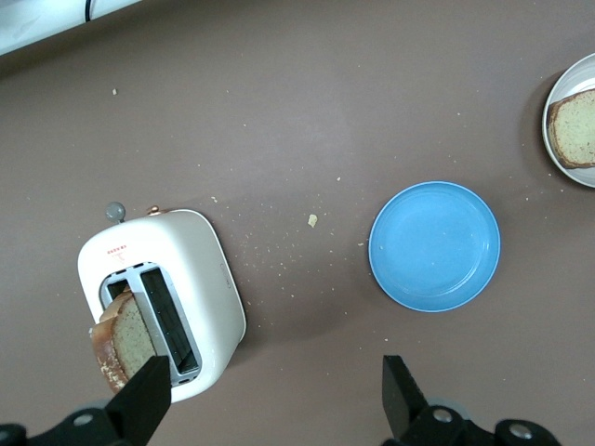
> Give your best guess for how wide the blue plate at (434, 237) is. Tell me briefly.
I'd estimate 195 mm.
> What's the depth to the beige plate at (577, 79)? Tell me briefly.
The depth is 524 mm.
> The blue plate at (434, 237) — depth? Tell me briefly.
About 555 mm from the camera.
